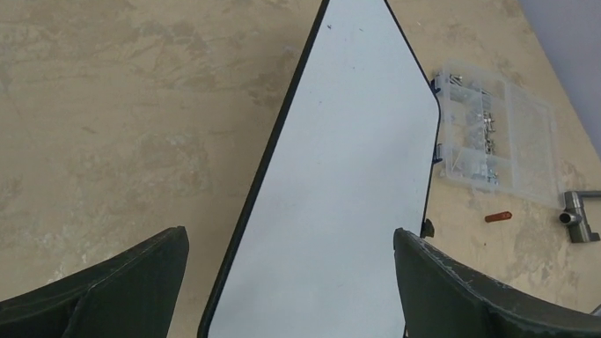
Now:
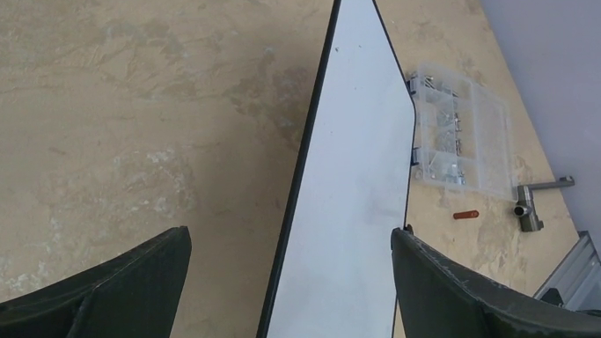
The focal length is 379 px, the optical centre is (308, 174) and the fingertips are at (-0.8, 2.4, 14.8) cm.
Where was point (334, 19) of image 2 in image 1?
out of view
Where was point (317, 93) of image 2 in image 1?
[300, 68]
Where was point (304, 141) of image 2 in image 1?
[279, 119]
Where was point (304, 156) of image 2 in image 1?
[276, 134]
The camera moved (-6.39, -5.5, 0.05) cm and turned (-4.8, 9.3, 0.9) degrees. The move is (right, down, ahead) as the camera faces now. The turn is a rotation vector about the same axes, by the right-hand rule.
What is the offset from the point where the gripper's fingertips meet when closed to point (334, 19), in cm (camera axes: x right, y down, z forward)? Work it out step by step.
Match in image 1: out of view, so can't triangulate
Estimated depth: about 33.2 cm
Right of the camera = (x - centre x) * depth / focal length = (334 - 308) * 33.2 / 379 = 2.3 cm
Down from the camera = (y - centre y) * depth / focal length = (19 - 174) * 33.2 / 379 = -13.6 cm
Offset = (right, down, depth) - fingertips = (2.3, -13.6, 33.2) - (-0.8, 2.4, 14.8) = (3.1, -16.0, 18.4) cm
Between the fingers? no
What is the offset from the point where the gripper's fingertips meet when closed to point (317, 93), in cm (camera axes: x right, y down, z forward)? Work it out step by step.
Match in image 1: (300, 68)
Lens distortion: small
With the camera's turn undone = (300, 68) rotated by (4.8, -9.3, -0.9) degrees = (235, 31)
Parallax in x = 235 - 317 = -82 px
Pixels from centre = 235 - 308 = -73 px
Depth = (focal length * move right - pixels from centre * move ahead) / parallax = (379 * (-6.39) - (-73) * 0.05) / (-82) = (-2421.81 - (-3.65)) / (-82) = -2418.16 / (-82) = 29.5 cm
Right of the camera = (x - centre x) * depth / focal length = (317 - 308) * 29.5 / 379 = 0.7 cm
Down from the camera = (y - centre y) * depth / focal length = (93 - 174) * 29.5 / 379 = -6.3 cm
Offset = (right, down, depth) - fingertips = (0.7, -6.3, 29.5) - (-0.8, 2.4, 14.8) = (1.5, -8.7, 14.7) cm
Between the fingers? no
